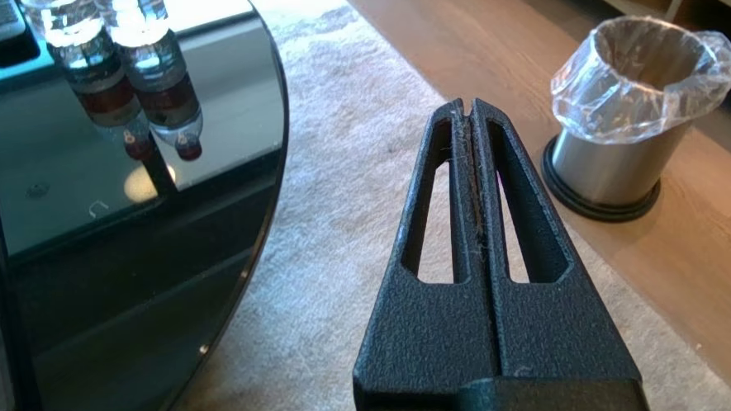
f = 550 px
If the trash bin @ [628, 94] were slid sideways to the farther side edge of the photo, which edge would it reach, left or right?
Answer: left
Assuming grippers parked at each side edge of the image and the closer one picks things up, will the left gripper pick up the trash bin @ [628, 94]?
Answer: no
